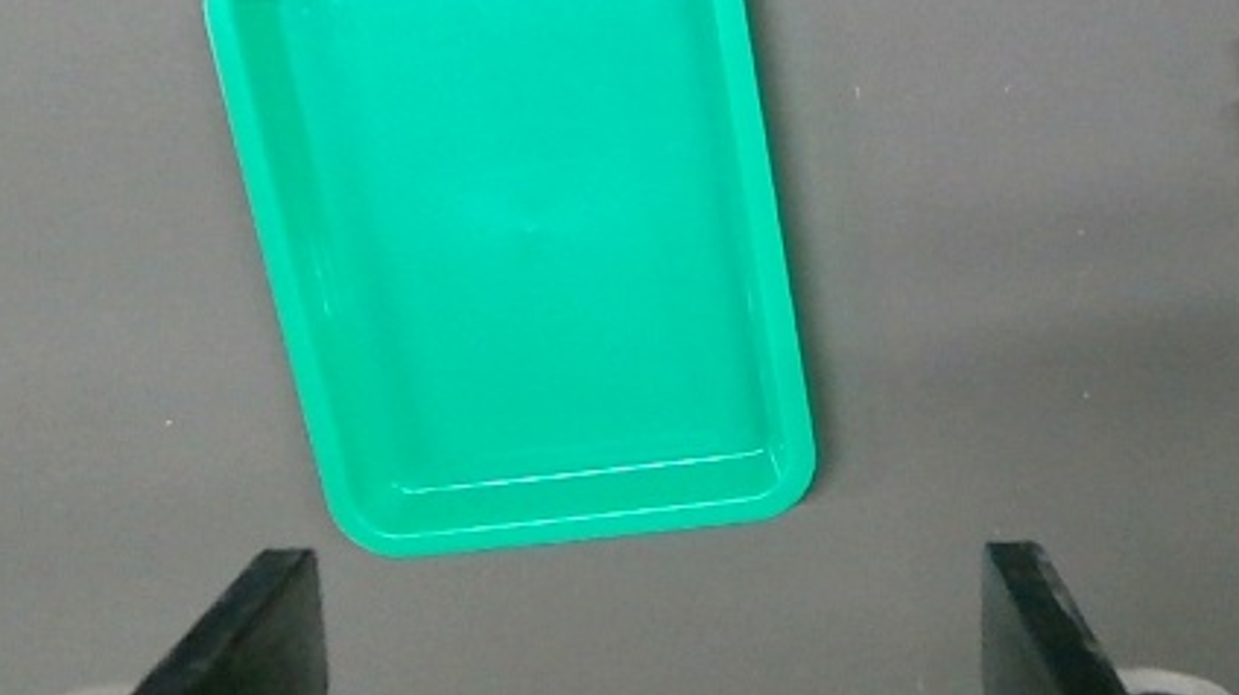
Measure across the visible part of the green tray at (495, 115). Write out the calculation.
True size ≈ 26.2 cm
Opposite edges: (268, 264), (770, 180)
Size in the image = sqrt((770 - 268)^2 + (264 - 180)^2) = 509 px
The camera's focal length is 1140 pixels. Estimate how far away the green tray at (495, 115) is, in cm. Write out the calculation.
Distance = focal length * true size / size in the image = 1140 * 26.2 / 509 = 58.7 cm
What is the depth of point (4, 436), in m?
0.646
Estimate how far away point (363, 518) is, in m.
0.607
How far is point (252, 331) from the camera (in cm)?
61.7
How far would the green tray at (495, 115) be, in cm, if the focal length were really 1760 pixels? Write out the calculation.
Distance = focal length * true size / size in the image = 1760 * 26.2 / 509 = 90.6 cm
